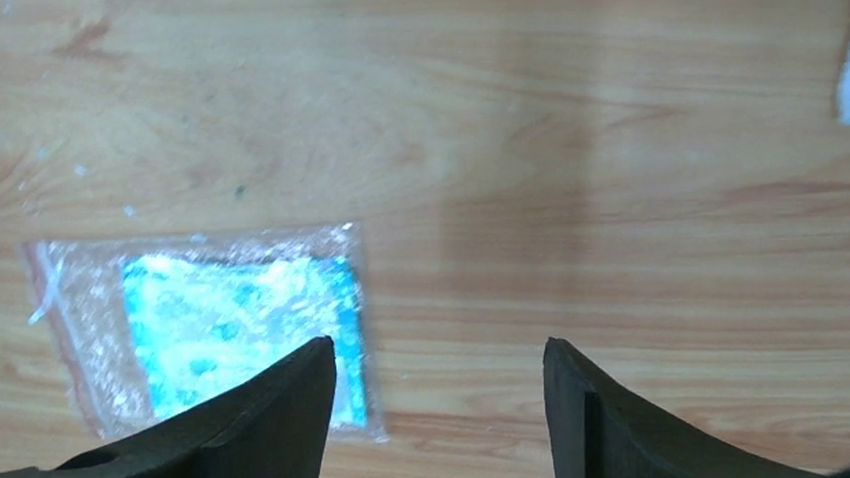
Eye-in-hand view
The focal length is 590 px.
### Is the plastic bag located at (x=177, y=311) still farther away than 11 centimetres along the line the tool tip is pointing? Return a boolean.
False

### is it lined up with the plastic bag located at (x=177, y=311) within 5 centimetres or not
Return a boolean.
False

